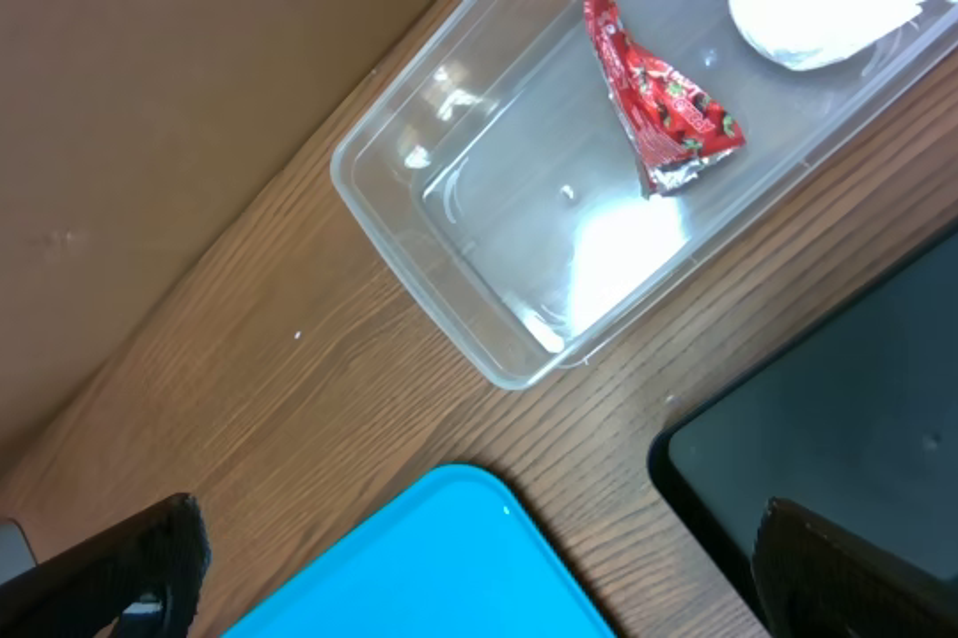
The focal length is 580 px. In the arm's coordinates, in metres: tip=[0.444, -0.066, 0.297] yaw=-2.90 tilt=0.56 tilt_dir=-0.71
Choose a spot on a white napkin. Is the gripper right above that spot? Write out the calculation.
White napkin: pixel (820, 27)
Where the gripper would land: (636, 377)
Offset right in the image ≈ 0.101 m
Offset up in the image ≈ 0.200 m
Image right, in the arm's axes = (cos(yaw), sin(yaw)) = (cos(-2.90), sin(-2.90)) = (-0.971, -0.239)
Image up, in the arm's axes = (-sin(yaw), cos(yaw)) = (0.239, -0.971)
Move = offset right * image right + offset up * image up = 0.101 * (-0.971, -0.239) + 0.200 * (0.239, -0.971) = (-0.050, -0.218) m
Goal = tip + move = (0.444, -0.066) + (-0.050, -0.218) = (0.394, -0.284) m
Distance to move = sqrt((-0.050)^2 + (-0.218)^2) = 0.224 m
Lined up (within 0.02 m)? 0.224 >= 0.02, so no
